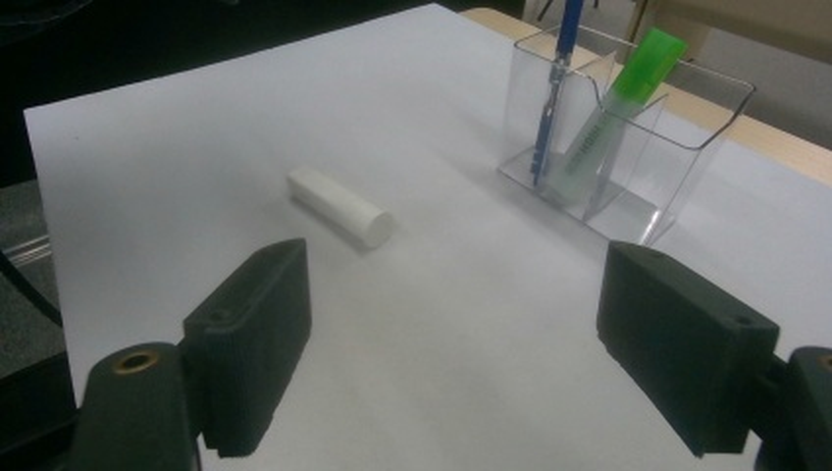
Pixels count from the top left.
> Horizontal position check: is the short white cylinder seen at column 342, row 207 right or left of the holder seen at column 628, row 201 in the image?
left
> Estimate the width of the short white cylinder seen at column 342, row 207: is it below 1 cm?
No
